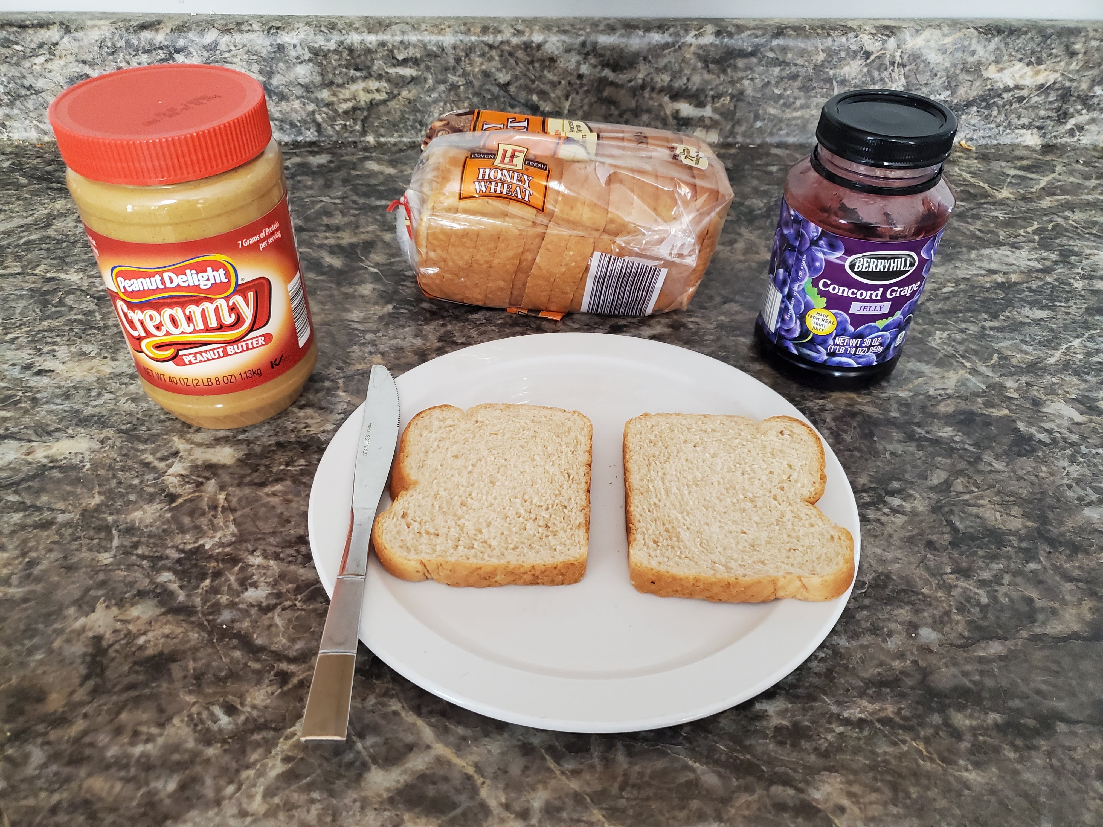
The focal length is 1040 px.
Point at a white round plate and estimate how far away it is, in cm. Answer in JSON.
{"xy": [601, 611], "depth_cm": 48.9}
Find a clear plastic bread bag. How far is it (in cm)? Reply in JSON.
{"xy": [562, 213], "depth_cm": 63.3}
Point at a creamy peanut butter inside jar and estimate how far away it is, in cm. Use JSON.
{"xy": [192, 236], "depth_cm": 49.4}
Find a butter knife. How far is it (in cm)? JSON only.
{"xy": [352, 567], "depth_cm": 48.3}
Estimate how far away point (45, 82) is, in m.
0.806
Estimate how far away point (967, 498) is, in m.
0.557
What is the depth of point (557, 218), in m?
0.634
